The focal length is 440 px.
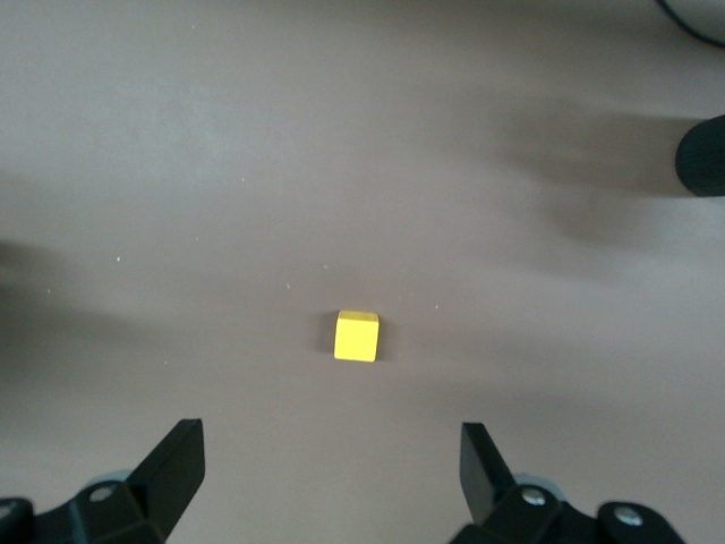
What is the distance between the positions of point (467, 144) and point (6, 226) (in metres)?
0.596

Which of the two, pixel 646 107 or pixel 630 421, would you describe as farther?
pixel 630 421

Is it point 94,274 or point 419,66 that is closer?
point 419,66

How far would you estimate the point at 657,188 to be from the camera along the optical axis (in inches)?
21.61

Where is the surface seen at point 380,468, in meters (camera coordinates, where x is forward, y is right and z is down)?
(0.599, 0.020, 0.267)

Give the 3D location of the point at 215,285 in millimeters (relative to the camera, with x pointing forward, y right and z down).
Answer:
(567, -194, 15)

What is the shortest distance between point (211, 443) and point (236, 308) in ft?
0.631

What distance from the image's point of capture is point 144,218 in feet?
1.824

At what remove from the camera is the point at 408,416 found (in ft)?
1.933

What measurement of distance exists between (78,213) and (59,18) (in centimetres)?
23.3

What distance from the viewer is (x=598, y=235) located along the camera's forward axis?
1.827ft

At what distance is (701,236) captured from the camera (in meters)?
0.556

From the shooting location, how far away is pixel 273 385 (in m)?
0.584

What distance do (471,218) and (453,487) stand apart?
0.370 m

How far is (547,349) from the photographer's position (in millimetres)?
576

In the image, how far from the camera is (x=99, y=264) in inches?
22.21
